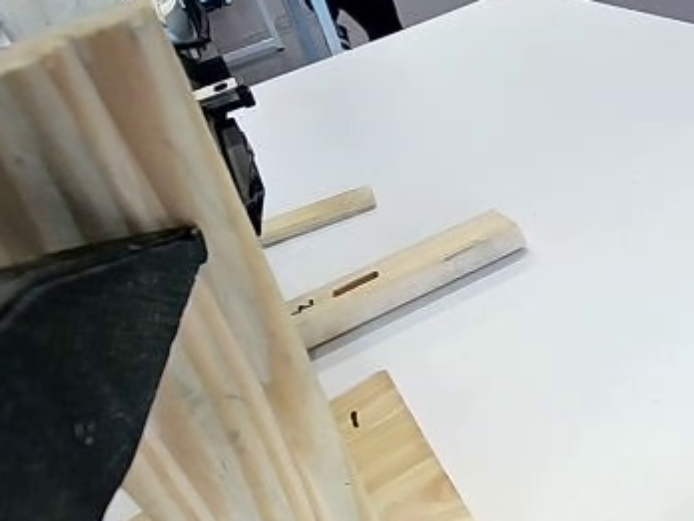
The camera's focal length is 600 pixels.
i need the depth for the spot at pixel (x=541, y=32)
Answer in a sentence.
The camera sees the spot at pixel (x=541, y=32) at a depth of 70.1cm.
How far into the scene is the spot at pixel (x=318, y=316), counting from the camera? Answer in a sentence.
The spot at pixel (x=318, y=316) lies at roughly 38.6cm from the camera.
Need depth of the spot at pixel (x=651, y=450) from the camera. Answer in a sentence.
The camera sees the spot at pixel (x=651, y=450) at a depth of 25.1cm.
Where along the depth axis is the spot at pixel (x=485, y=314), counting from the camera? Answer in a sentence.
The spot at pixel (x=485, y=314) appears at a camera distance of 35.8cm.
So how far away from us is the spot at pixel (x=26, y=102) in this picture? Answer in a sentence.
The spot at pixel (x=26, y=102) has a depth from the camera of 9.5cm.
